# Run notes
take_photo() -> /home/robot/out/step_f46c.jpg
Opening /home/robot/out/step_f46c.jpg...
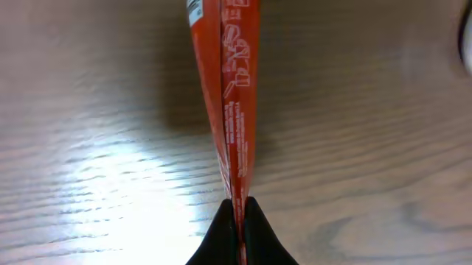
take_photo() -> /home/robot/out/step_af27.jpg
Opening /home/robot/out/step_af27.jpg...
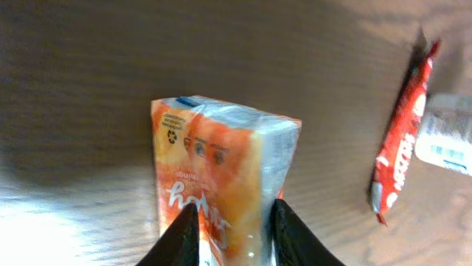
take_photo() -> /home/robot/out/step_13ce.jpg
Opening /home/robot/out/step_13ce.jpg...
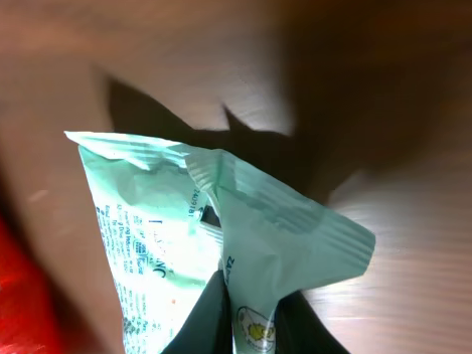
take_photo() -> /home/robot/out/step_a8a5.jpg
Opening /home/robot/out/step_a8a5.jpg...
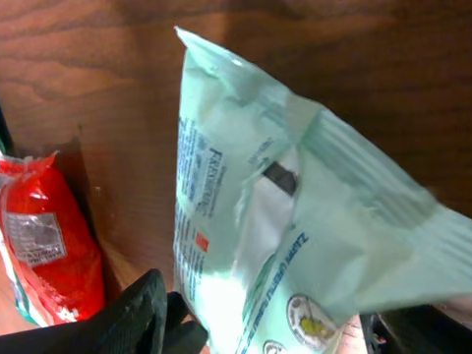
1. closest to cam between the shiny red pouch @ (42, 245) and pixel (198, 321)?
Pixel (198, 321).
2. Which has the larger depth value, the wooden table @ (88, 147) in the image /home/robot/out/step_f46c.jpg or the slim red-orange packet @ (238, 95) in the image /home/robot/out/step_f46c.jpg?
The wooden table.
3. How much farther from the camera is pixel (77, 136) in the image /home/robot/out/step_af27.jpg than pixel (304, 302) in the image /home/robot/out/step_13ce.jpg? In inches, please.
0.9 in.
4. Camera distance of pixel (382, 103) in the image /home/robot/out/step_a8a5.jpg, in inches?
Approx. 3.0 in.
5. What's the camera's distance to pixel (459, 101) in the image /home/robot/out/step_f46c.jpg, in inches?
Approx. 6.6 in.
